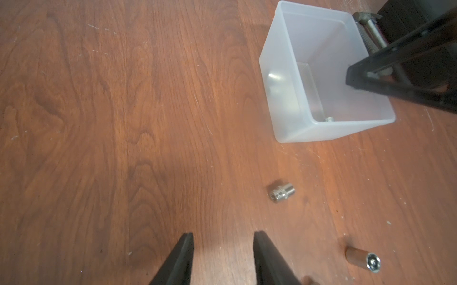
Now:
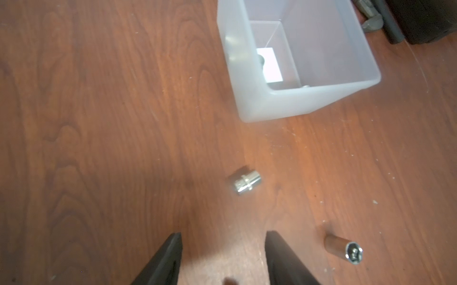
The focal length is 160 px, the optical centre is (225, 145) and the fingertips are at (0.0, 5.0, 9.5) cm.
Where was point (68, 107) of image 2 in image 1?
[146, 118]
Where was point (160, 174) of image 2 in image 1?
[213, 179]
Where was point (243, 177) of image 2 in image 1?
[280, 187]
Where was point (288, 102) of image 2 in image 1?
[322, 129]
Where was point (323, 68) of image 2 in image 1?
[345, 105]
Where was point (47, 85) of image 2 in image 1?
[132, 100]
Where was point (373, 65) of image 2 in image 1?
[388, 107]
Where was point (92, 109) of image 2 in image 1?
[164, 121]
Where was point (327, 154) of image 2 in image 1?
[346, 176]
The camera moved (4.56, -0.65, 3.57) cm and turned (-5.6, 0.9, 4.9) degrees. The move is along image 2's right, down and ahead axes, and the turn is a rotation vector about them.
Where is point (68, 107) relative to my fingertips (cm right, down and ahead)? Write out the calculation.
Match in image 1: (146, 118)
Lens distortion: small
Without the rotation = (146, 118) rotated by (5.6, -0.9, -4.9) degrees = (138, 109)
Disparity in x = 138 − 68 = 70 px
Pixels from centre = 138 − 225 = -87 px
Depth = (focal length × move right − pixels from centre × move ahead) / disparity = (160 × 4.56 − (-87) × 3.57) / 70 = (729.6 − (-310.59)) / 70 = 1040.19 / 70 = 14.9 cm
Right of the camera ≈ -14.7 cm
Down from the camera ≈ -3.4 cm
Offset = (right, down, depth) − fingertips = (-14.7, -3.4, 14.9) − (0.0, 5.0, 9.5) = (-14.7, -8.4, 5.4) cm
Would the fingertips close on that exact spot? no
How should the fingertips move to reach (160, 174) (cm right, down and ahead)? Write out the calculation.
Match in image 1: (213, 179)
Lens distortion: small
Without the rotation = (213, 179) rotated by (5.6, -0.9, -4.9) degrees = (213, 164)
Disparity in x = 213 − 160 = 53 px
Pixels from centre = 213 − 225 = -12 px
Depth = (focal length × move right − pixels from centre × move ahead) / disparity = (160 × 4.56 − (-12) × 3.57) / 53 = (729.6 − (-42.84)) / 53 = 772.44 / 53 = 14.6 cm
Right of the camera = (x − centre x) × depth / focal length = (160 − 225) × 14.6 / 160 = -5.9 cm
Down from the camera = (y − centre y) × depth / focal length = (174 − 145) × 14.6 / 160 = 2.6 cm
Offset = (right, down, depth) − fingertips = (-5.9, 2.6, 14.6) − (0.0, 5.0, 9.5) = (-5.9, -2.4, 5.1) cm
Would the fingertips close on that exact spot? no
